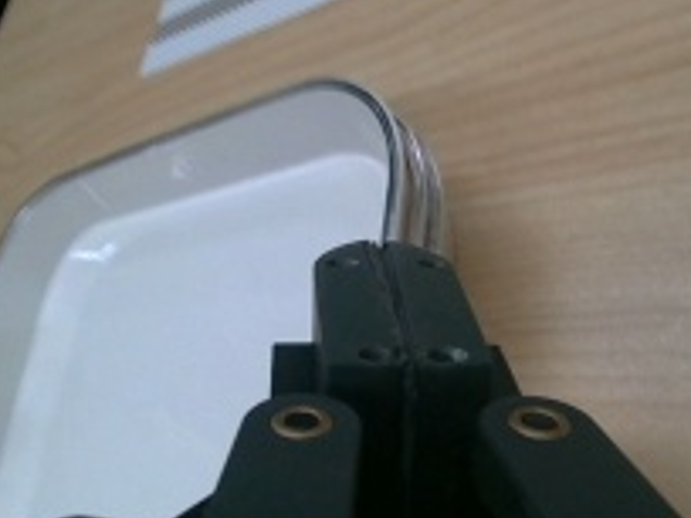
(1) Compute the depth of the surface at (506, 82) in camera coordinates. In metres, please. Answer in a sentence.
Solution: The camera is separated from the surface at (506, 82) by 0.166 metres.
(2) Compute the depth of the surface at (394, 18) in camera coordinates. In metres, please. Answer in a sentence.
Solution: The camera is separated from the surface at (394, 18) by 0.199 metres.
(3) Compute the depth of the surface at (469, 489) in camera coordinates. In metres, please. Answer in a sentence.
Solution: The camera is separated from the surface at (469, 489) by 0.076 metres.
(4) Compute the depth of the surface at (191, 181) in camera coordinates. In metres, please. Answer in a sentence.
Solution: The camera is separated from the surface at (191, 181) by 0.204 metres.
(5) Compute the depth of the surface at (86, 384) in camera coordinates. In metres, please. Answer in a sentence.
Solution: The camera is separated from the surface at (86, 384) by 0.212 metres.
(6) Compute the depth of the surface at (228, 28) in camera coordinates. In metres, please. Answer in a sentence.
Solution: The camera is separated from the surface at (228, 28) by 0.253 metres.
